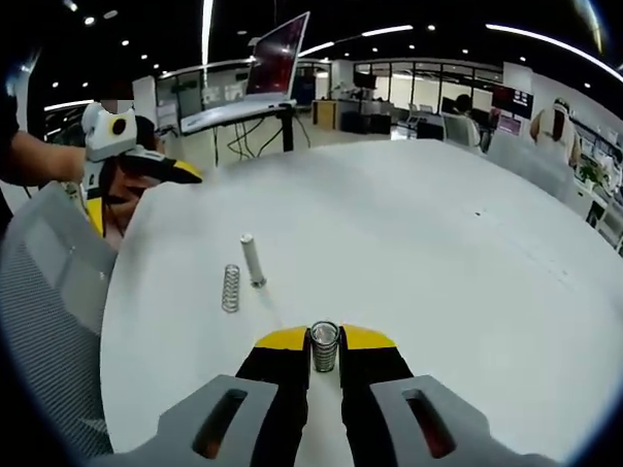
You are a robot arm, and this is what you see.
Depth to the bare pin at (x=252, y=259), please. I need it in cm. The camera is 19.1 cm from the bare pin at (x=252, y=259).
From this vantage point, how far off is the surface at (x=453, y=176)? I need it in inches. The surface at (x=453, y=176) sits about 18.8 in away.
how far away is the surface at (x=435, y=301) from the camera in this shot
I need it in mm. That's 187 mm.
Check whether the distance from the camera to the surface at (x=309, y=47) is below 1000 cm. Yes
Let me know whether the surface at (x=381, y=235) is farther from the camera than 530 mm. No
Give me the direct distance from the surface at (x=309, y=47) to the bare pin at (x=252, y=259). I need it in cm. Somewhere around 650.5 cm.
